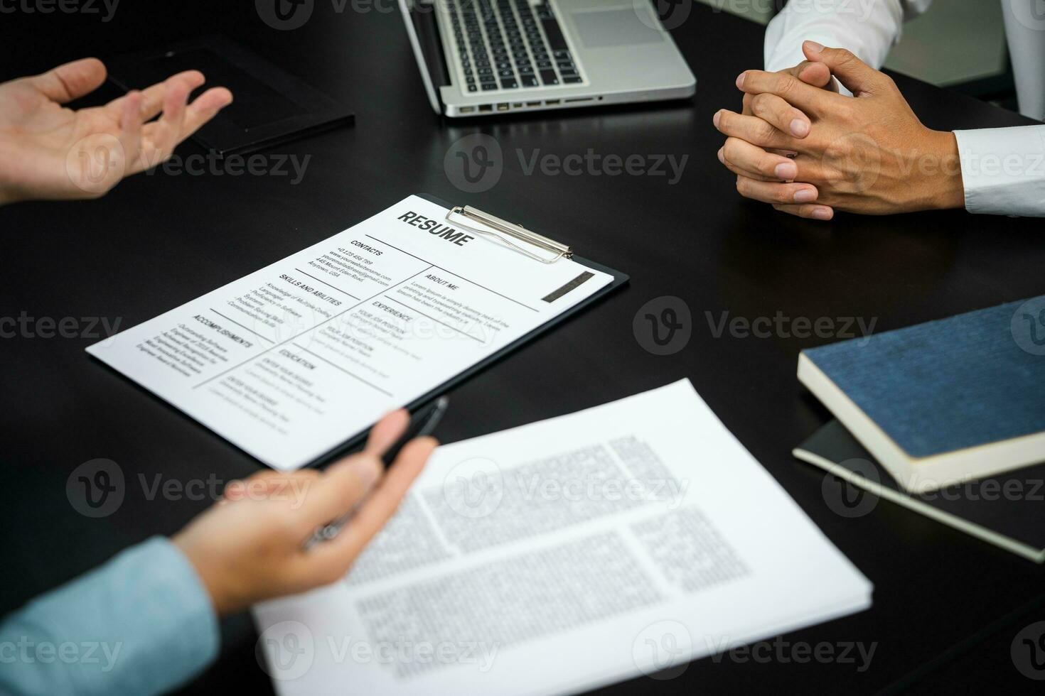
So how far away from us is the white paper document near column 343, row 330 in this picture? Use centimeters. 93.4 centimetres
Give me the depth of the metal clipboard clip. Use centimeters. 103.1 centimetres
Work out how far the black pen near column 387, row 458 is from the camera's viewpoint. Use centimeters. 81.9 centimetres
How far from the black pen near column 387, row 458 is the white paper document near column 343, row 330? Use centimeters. 14.4 centimetres
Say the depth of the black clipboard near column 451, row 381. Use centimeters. 89.7 centimetres
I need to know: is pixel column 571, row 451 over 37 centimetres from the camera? yes
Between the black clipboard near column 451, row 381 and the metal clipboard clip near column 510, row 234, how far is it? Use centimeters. 17.4 centimetres
